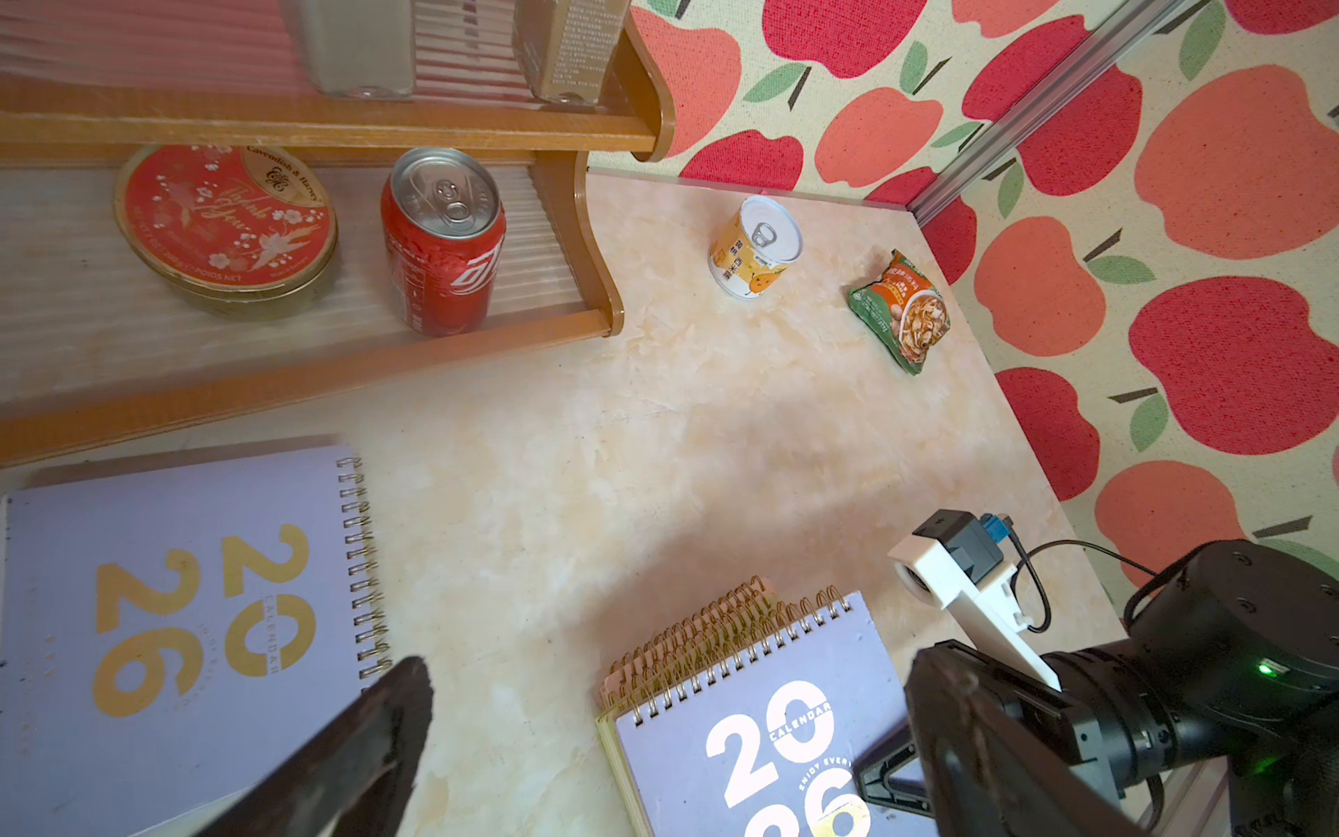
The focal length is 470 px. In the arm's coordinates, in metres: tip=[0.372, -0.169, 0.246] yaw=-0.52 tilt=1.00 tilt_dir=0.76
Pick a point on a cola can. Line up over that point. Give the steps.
Cola can: at (443, 219)
Going straight down, the gripper lands at: (505, 664)
Offset right in the picture: about -0.076 m
Offset up in the picture: about 0.196 m
Picture right, in the arm's axes = (cos(yaw), sin(yaw)) = (cos(-0.52), sin(-0.52)) = (0.868, -0.497)
Picture up, in the arm's axes = (-sin(yaw), cos(yaw)) = (0.497, 0.868)
Move = offset right * picture right + offset up * picture up = -0.076 * (0.868, -0.497) + 0.196 * (0.497, 0.868) = (0.031, 0.208) m
New position = tip + move = (0.372, -0.169) + (0.031, 0.208) = (0.403, 0.039) m
Distance to move = sqrt(0.031^2 + 0.208^2) = 0.210 m
Lined up to begin with (within 0.02 m)? 0.210 >= 0.02, so no
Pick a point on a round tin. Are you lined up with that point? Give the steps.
Round tin: at (225, 216)
Going straight down, the gripper lands at: (505, 664)
Offset right in the picture: about -0.193 m
Offset up in the picture: about 0.216 m
Picture right, in the arm's axes = (cos(yaw), sin(yaw)) = (cos(-0.52), sin(-0.52)) = (0.868, -0.497)
Picture up, in the arm's axes = (-sin(yaw), cos(yaw)) = (0.497, 0.868)
Move = offset right * picture right + offset up * picture up = -0.193 * (0.868, -0.497) + 0.216 * (0.497, 0.868) = (-0.060, 0.283) m
New position = tip + move = (0.372, -0.169) + (-0.060, 0.283) = (0.312, 0.114) m
Distance to move = sqrt((-0.060)^2 + 0.283^2) = 0.289 m
Lined up (within 0.02 m)? 0.289 >= 0.02, so no
